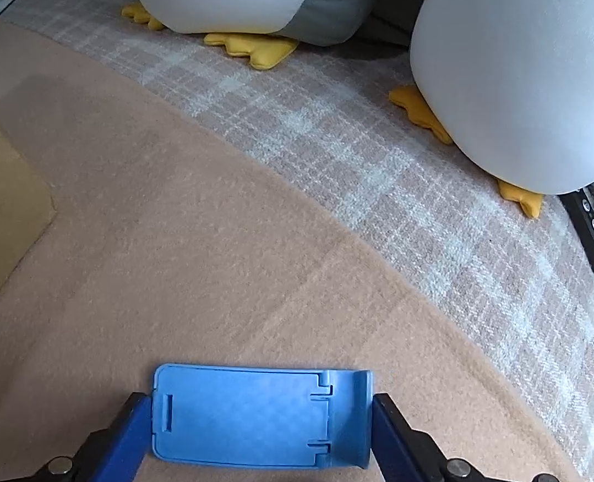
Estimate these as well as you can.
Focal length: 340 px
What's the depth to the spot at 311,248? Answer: about 13.4cm
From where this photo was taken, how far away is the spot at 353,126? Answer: about 16.6cm
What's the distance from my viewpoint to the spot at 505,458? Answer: about 10.7cm
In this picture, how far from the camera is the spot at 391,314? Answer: about 12.7cm
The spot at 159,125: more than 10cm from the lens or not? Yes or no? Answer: yes
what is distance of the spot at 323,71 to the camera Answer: about 18.3cm
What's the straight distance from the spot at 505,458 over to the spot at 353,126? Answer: about 17.2cm
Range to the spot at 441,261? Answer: about 14.1cm
